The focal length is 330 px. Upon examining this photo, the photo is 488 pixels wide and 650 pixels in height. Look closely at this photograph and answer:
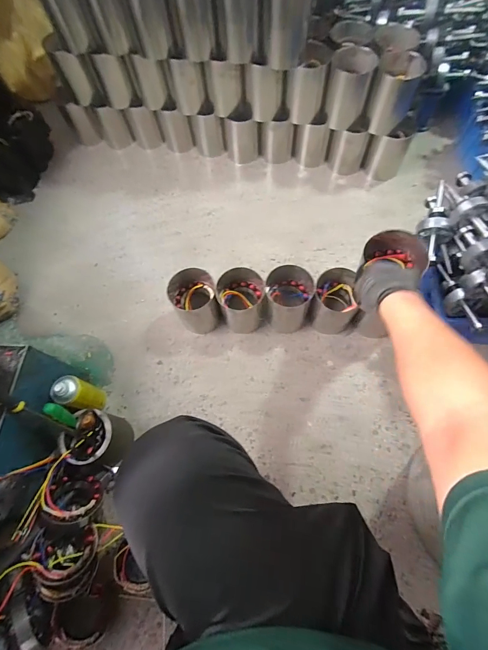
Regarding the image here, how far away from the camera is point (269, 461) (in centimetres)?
80.4

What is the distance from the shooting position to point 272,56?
2.905ft

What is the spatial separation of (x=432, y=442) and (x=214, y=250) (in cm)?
82.8

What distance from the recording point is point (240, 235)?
3.470 feet

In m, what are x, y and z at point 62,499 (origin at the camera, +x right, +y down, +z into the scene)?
(-0.397, 0.383, 0.726)

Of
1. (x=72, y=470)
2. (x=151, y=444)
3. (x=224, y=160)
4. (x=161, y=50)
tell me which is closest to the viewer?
(x=151, y=444)

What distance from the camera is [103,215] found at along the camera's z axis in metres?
1.129

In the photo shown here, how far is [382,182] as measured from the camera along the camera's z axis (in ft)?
3.754

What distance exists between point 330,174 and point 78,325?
38.50 inches

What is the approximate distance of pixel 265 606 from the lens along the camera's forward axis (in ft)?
1.089

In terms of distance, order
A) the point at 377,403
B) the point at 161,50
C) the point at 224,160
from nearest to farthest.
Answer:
1. the point at 377,403
2. the point at 161,50
3. the point at 224,160

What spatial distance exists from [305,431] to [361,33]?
1103 millimetres

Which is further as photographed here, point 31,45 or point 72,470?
point 31,45

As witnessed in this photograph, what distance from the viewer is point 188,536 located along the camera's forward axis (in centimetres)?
33.0

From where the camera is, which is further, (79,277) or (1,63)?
(1,63)

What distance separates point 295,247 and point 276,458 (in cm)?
62.1

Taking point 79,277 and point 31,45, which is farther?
point 31,45

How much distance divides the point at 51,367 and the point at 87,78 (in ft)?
3.039

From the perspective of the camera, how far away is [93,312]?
986mm

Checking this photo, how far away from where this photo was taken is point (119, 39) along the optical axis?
0.927 meters

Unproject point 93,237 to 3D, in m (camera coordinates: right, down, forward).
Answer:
(-0.500, -0.290, 1.101)

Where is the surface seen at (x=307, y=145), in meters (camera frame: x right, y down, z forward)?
(0.215, -0.608, 1.123)

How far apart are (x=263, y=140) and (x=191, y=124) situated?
252 millimetres
